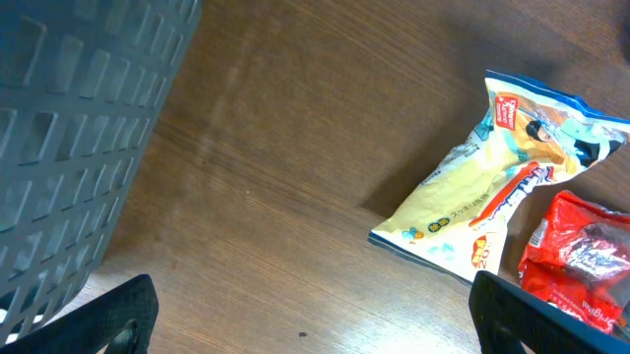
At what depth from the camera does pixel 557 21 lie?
30.6 cm

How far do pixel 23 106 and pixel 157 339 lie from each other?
0.946 ft

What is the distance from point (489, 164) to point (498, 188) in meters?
0.03

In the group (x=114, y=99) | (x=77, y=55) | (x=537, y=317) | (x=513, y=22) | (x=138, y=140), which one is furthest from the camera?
(x=513, y=22)

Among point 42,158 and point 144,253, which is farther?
point 144,253

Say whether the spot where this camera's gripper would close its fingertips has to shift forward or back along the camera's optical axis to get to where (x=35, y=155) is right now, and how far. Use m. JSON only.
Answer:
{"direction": "forward", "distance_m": 0.055}

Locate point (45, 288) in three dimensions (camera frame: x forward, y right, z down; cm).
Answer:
(21.5, -18.3, 7.5)

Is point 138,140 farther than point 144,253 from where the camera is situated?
No

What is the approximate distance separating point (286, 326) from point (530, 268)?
0.831 ft

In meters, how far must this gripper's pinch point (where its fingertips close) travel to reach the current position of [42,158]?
0.15

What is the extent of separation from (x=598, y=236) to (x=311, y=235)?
266mm

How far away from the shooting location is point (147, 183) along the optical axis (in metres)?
0.31

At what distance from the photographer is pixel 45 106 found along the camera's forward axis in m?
0.14

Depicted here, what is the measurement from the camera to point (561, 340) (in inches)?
2.42

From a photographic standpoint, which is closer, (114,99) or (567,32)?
(114,99)

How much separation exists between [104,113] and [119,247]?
18.3 cm

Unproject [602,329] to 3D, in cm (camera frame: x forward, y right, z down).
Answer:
(28.6, 26.0, 13.7)

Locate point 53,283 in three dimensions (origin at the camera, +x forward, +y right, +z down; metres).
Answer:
(0.222, -0.184, 0.074)

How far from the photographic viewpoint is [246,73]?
1.000ft

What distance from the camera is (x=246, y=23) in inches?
11.79

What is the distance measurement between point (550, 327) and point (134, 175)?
323 millimetres

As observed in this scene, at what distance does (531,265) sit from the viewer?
31.6cm

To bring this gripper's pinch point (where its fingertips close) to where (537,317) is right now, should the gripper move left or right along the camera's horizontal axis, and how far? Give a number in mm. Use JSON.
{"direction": "right", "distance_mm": 48}

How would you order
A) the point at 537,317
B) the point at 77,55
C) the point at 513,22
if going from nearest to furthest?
the point at 537,317
the point at 77,55
the point at 513,22

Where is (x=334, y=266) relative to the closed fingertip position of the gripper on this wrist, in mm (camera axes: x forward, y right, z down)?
(234, 20, 58)

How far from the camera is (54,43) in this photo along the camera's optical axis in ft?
0.44

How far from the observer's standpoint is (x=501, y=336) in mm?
82
